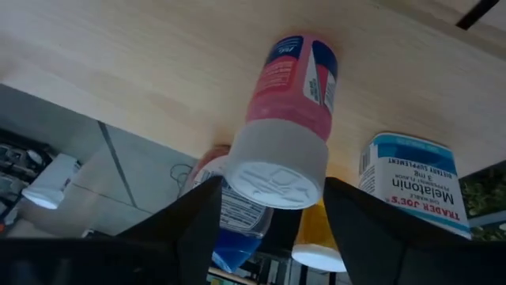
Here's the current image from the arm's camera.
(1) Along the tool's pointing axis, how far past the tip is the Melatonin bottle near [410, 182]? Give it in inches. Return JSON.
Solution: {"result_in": 1.0}
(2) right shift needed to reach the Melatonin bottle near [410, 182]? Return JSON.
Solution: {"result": true}
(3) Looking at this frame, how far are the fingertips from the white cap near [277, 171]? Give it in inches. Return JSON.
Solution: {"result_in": 1.1}
